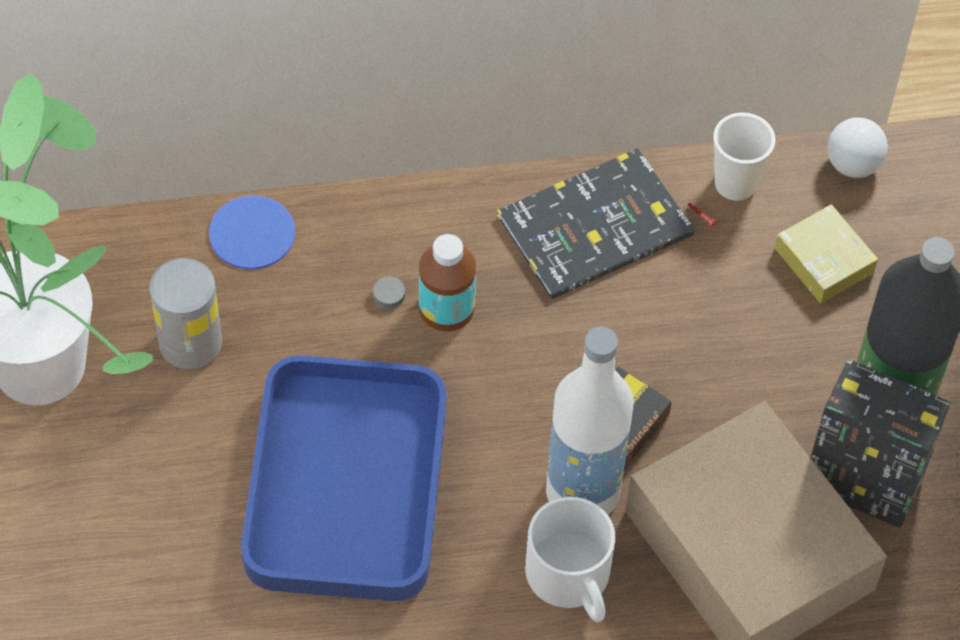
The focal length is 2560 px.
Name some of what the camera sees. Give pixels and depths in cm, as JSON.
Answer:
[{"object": "mug", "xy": [570, 554], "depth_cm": 258.3}, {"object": "ball", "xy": [857, 147], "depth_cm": 278.3}]

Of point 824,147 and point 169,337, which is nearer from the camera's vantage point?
point 169,337

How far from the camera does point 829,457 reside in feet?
8.405

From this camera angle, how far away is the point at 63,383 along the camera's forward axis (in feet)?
8.644

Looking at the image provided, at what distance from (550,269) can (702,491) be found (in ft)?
1.118

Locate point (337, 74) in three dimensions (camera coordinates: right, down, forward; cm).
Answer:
(-17.9, -30.8, 320.6)

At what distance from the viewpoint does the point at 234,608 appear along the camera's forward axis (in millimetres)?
2549

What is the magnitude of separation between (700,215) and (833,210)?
144 millimetres

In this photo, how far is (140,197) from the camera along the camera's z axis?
3.374 metres

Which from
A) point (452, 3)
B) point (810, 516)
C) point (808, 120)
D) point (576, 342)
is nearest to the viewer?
point (810, 516)

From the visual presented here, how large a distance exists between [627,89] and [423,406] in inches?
31.57

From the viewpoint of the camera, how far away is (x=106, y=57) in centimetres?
310.9

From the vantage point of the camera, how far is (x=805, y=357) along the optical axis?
2.713 metres

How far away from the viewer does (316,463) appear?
2.632 meters

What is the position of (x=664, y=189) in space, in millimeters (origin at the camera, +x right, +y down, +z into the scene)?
(202, -143, 2807)

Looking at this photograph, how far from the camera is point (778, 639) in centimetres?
251.7

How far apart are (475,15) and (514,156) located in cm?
32.0

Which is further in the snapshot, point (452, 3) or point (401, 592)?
point (452, 3)
